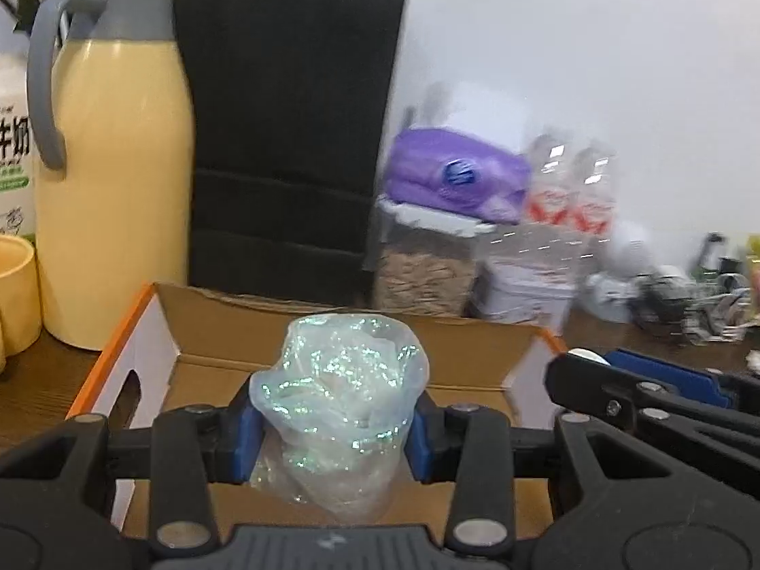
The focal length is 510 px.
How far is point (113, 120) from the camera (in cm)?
32.7
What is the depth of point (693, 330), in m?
0.588
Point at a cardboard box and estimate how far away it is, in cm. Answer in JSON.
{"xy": [192, 345], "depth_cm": 39.3}
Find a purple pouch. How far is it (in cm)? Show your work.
Location: (444, 170)
Edges: (388, 158), (527, 188)
Size in the image = sqrt((527 - 388)^2 + (188 - 158)^2) = 142 px
Real size ≈ 13.4 cm
Depth = focal length * real size / size in the image = 510 * 13.4 / 142 = 48.1 cm
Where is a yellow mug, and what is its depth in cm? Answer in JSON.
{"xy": [10, 311], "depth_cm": 34.3}
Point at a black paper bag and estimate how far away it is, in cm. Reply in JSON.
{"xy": [289, 62], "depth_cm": 44.8}
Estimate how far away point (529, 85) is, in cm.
55.6
